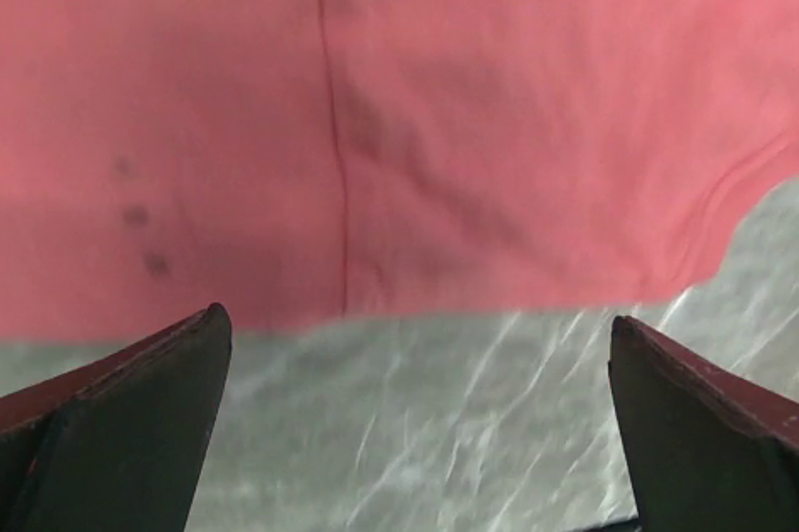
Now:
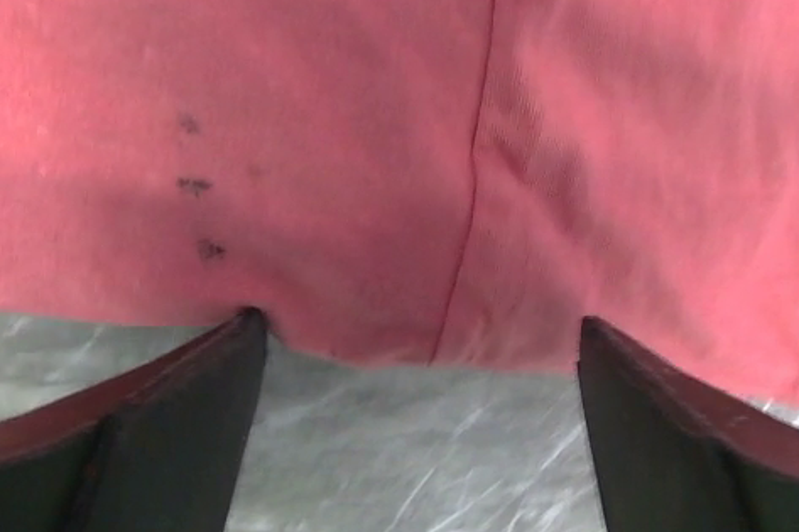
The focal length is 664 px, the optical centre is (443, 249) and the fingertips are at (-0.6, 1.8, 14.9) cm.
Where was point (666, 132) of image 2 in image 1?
[478, 111]
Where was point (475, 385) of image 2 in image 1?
[391, 333]
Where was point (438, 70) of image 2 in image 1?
[296, 95]
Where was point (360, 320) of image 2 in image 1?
[284, 296]
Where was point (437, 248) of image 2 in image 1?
[328, 227]
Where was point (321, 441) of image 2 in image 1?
[279, 406]
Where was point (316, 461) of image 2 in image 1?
[278, 424]
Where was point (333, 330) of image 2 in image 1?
[263, 309]
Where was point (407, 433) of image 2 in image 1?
[347, 385]
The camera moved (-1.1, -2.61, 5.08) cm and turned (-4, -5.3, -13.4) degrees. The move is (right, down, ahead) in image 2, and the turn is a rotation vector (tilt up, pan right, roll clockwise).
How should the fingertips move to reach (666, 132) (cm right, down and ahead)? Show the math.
In image 1: (478, 111)
Lens distortion: small
With the camera's turn undone = (478, 111) rotated by (4, 5.3, 13.4) degrees = (578, 80)
Disparity in x = 578 − 666 = -88 px
Pixels from centre = 578 − 443 = 135 px
Depth = (focal length × move right − pixels from centre × move ahead) / disparity = (664 × (-1.1) − 135 × 5.08) / (-88) = (-730.4 − 685.8) / (-88) = -1416.2 / (-88) = 16.1 cm
Right of the camera = (x − centre x) × depth / focal length = (666 − 443) × 16.1 / 664 = 5.4 cm
Down from the camera = (y − centre y) × depth / focal length = (132 − 249) × 16.1 / 664 = -2.8 cm
Offset = (right, down, depth) − fingertips = (5.4, -2.8, 16.1) − (-0.6, 1.8, 14.9) = (6.0, -4.6, 1.2) cm
Would closing now pinch that exact spot? no
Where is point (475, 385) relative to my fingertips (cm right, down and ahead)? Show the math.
In image 1: (391, 333)
Lens distortion: small
With the camera's turn undone = (391, 333) rotated by (4, 5.3, 13.4) degrees = (440, 279)
Disparity in y = 279 − 385 = -106 px
Pixels from centre = 279 − 249 = 30 px
Depth = (focal length × move down − pixels from centre × move ahead) / disparity = (664 × (-2.61) − 30 × 5.08) / (-106) = (-1733.04 − 152.4) / (-106) = -1885.44 / (-106) = 17.8 cm
Right of the camera = (x − centre x) × depth / focal length = (475 − 443) × 17.8 / 664 = 0.9 cm
Down from the camera = (y − centre y) × depth / focal length = (385 − 249) × 17.8 / 664 = 3.6 cm
Offset = (right, down, depth) − fingertips = (0.9, 3.6, 17.8) − (-0.6, 1.8, 14.9) = (1.5, 1.8, 2.9) cm
Would closing now pinch that exact spot? no
